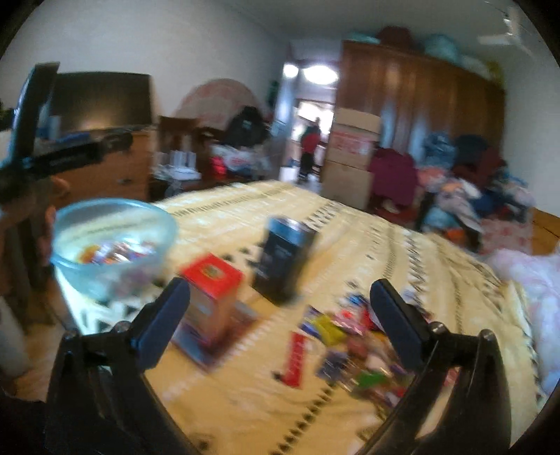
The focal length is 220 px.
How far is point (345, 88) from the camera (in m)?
1.87
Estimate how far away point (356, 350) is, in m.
0.37
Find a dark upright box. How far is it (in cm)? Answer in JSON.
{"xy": [284, 256], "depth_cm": 46.6}
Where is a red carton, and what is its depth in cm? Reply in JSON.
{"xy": [212, 280], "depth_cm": 29.2}
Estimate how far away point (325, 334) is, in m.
0.40
